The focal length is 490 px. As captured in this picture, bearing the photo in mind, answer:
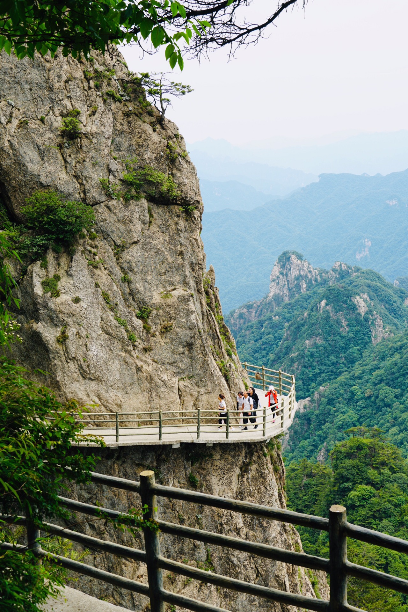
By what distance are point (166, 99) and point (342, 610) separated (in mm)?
21584

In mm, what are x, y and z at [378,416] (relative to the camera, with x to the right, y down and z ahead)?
(23889, 15119, 67062)

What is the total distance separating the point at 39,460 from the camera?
3.26 metres

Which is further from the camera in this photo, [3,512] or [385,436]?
[385,436]

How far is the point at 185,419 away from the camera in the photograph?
60.7ft

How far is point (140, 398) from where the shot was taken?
1831 cm

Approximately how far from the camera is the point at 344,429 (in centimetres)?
6681

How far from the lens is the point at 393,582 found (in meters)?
3.32

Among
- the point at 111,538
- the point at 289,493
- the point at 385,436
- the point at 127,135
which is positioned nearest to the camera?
the point at 111,538

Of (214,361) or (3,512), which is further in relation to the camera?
(214,361)

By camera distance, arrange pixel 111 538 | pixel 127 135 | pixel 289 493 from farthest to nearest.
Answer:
pixel 289 493 → pixel 127 135 → pixel 111 538

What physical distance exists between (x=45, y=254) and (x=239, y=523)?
12379mm

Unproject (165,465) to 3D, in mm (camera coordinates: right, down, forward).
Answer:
(-1330, 5583, 17109)

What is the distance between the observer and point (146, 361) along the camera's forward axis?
1884 cm

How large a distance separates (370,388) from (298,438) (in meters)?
12.8

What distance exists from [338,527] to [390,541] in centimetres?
35

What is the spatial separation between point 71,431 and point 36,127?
17.7 metres

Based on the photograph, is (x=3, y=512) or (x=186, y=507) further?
(x=186, y=507)

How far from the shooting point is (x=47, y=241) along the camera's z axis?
58.7 ft

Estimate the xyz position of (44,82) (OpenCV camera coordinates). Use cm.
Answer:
(-611, -859, 1880)

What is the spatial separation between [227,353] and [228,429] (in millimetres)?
6524

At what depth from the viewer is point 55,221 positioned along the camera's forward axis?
59.0 ft

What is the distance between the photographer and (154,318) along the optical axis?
19469mm
